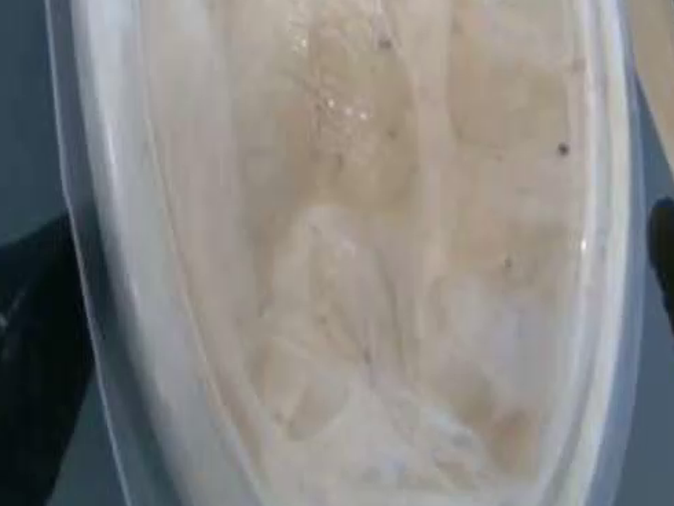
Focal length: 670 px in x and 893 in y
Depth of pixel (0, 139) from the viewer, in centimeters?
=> 13.9
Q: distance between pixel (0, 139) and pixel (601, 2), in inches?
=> 5.7
